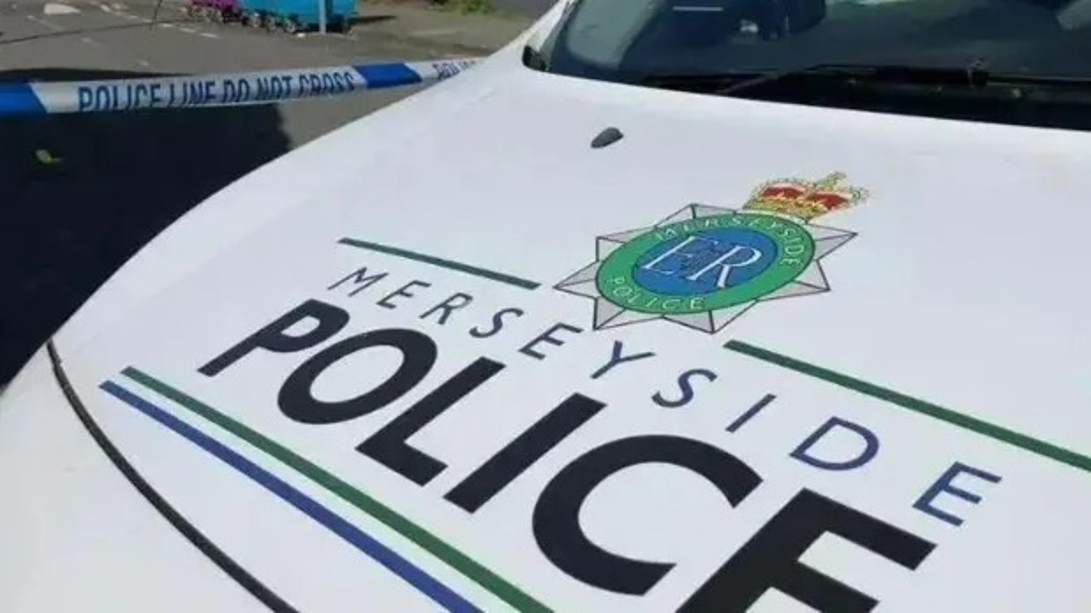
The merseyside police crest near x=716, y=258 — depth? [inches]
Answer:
80.0 in
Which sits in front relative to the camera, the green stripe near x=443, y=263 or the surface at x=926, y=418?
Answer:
the surface at x=926, y=418
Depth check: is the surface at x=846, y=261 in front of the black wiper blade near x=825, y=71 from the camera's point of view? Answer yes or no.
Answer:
yes
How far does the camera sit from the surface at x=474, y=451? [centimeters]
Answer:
187.1 cm
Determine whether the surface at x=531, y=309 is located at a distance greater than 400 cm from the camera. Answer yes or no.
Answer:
no
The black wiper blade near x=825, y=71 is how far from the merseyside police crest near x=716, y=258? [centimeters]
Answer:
42.8 cm
